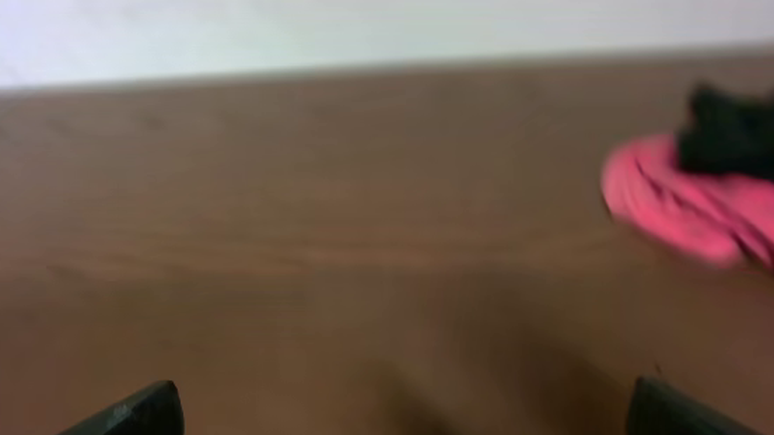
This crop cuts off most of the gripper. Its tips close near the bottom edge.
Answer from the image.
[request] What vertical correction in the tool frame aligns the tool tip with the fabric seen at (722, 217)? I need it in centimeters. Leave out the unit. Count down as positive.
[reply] 3.2
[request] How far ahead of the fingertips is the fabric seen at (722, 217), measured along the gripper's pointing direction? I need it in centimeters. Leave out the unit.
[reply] 20.6
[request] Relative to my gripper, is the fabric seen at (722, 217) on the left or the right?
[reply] right
